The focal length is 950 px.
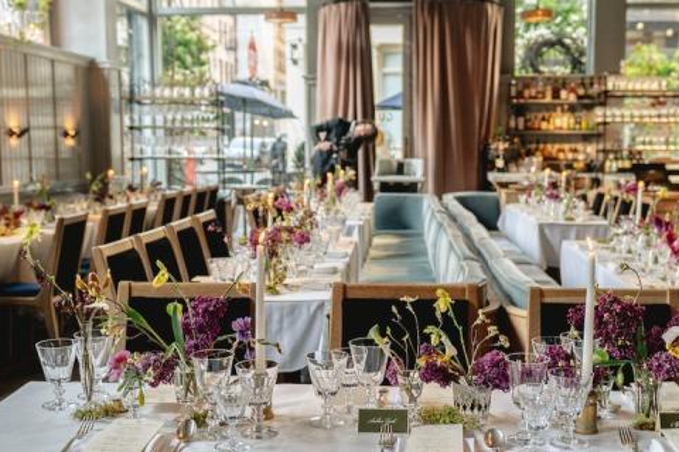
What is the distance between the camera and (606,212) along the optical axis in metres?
8.55

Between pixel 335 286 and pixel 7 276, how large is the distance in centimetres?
398

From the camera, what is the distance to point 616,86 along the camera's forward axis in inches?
507

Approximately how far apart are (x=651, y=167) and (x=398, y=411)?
974cm

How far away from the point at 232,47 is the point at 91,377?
1302 centimetres

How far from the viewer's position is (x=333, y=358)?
2203 mm

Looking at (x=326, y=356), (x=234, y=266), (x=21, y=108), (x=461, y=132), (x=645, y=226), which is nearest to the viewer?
(x=326, y=356)

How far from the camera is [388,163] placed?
13.1 m

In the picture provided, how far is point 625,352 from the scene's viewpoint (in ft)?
7.03

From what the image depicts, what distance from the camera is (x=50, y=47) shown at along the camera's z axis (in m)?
11.0

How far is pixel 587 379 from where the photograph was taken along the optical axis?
6.75 feet

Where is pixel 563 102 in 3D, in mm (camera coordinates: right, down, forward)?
(3141, -1727, 13271)

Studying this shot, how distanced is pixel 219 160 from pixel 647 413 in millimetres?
10250

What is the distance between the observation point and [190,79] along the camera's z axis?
12683mm

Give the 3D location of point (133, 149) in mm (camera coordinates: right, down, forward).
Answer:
(-2675, -997, 12700)

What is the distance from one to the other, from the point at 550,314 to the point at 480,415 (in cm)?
78

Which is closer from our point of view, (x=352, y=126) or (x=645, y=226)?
(x=645, y=226)

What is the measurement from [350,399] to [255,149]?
1339cm

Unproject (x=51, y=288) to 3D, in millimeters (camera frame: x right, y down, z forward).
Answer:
(-1643, 365, 5555)

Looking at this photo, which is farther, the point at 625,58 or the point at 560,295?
the point at 625,58

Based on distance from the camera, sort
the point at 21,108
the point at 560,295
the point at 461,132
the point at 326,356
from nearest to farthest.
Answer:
the point at 326,356 < the point at 560,295 < the point at 21,108 < the point at 461,132

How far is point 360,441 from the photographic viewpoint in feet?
6.80
